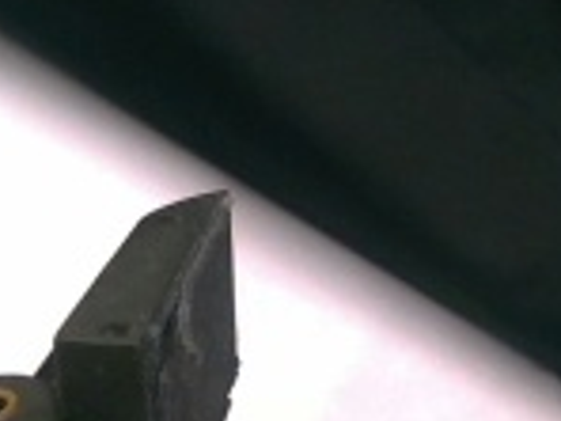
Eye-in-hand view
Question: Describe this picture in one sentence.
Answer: A dark, pointed gripper finger sticks up from the lower left against a bright white area, with a large, blurry, near-black area filling the upper right.

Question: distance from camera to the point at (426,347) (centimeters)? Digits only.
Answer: 21.4

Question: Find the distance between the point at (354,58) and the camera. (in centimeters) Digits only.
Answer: 21.8

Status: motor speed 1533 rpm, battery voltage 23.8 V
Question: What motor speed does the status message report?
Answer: 1533 rpm

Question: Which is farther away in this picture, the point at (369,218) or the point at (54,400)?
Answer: point at (369,218)

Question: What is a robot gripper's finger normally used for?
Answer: It is used to grasp and hold objects.

